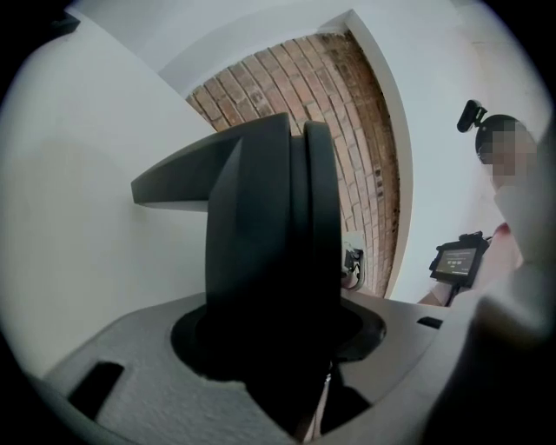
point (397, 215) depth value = 70.7 cm
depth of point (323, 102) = 41.0 cm
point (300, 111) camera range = 43.1 cm
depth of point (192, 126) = 18.8 cm
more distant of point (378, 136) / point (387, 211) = Point (387, 211)
